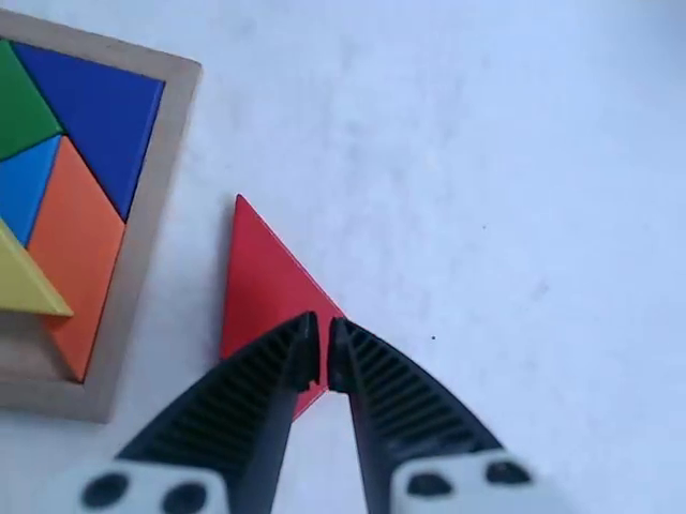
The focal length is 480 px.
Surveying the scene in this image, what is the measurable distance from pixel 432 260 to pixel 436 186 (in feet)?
0.094

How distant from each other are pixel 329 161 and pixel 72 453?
0.125 meters

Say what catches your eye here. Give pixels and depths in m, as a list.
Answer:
- red triangle (264,283): 0.158 m

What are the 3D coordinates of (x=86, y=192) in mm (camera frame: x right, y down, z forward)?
(-82, -20, 150)

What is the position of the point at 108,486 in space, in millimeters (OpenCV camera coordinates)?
(-37, 34, 72)

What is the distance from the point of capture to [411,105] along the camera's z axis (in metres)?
0.187

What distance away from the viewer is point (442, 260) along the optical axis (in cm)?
17.8

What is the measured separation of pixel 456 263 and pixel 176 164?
0.343 ft

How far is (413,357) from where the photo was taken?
0.170 metres

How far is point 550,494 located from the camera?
2.83 inches

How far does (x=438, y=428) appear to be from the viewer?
0.088 metres

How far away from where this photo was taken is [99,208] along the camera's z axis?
150 mm

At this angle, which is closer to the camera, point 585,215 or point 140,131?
point 140,131

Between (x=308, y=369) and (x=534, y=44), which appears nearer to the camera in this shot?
(x=308, y=369)

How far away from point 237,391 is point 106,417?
0.068 meters

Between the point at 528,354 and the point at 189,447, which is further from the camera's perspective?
the point at 528,354

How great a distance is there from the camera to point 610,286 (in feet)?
0.621

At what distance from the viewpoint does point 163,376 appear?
15.4cm
